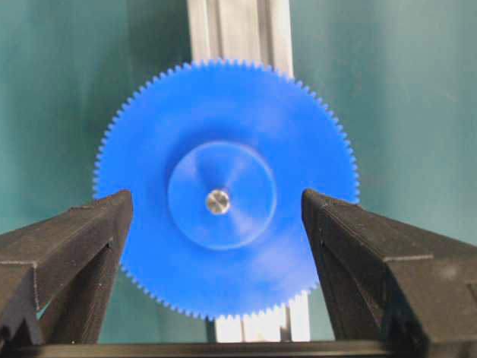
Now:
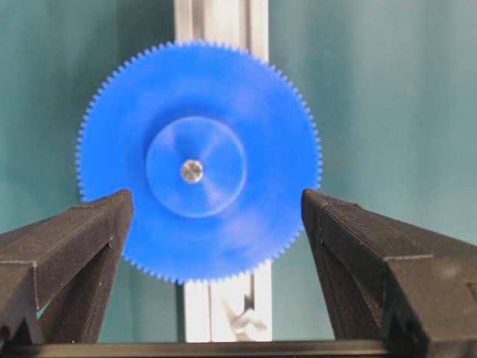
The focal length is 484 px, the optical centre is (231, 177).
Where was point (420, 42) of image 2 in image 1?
[458, 45]
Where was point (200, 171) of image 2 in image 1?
[227, 201]
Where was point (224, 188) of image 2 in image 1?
[253, 218]
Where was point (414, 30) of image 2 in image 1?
[451, 32]
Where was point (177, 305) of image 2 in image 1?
[208, 341]
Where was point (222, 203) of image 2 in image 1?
[251, 234]
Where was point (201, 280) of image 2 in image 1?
[233, 316]
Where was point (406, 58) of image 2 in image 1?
[444, 63]
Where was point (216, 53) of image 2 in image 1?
[237, 72]
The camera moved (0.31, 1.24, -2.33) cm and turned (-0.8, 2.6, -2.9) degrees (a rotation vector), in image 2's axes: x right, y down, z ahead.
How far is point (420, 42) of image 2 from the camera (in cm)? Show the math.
Match in image 1: (458, 45)
Lens distortion: small
Without the rotation = (458, 45) rotated by (0.8, -2.6, 2.9) degrees = (439, 51)
Disparity in x = 439 − 420 = 19 px
Pixels from centre = 439 − 231 = 208 px
Depth = (focal length × move right − pixels from centre × move ahead) ÷ disparity = (484 × 0.31 − 208 × (-2.33)) ÷ 19 = (150.04 − (-484.64)) ÷ 19 = 634.68 ÷ 19 = 33.4 cm
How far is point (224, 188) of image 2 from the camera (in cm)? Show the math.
Match in image 1: (253, 218)
Lens distortion: small
Without the rotation = (253, 218) rotated by (0.8, -2.6, 2.9) degrees = (229, 212)
Disparity in y = 212 − 188 = 24 px
Pixels from centre = 212 − 177 = 35 px
Depth = (focal length × move down − pixels from centre × move ahead) ÷ disparity = (484 × 1.24 − 35 × (-2.33)) ÷ 24 = (600.16 − (-81.55)) ÷ 24 = 681.71 ÷ 24 = 28.4 cm
